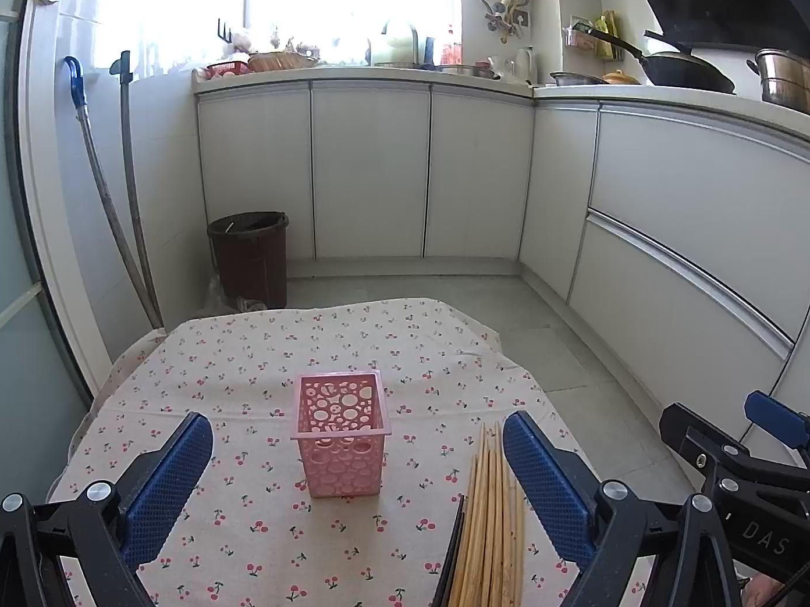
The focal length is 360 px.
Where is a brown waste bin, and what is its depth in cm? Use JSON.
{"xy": [251, 257], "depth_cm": 99.1}
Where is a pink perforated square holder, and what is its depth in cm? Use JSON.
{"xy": [340, 435], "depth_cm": 25.9}
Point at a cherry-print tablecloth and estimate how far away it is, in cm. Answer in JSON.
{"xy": [255, 367], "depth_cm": 47.4}
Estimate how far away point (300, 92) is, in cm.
99.9
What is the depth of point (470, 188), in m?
1.19
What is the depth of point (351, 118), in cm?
105.4
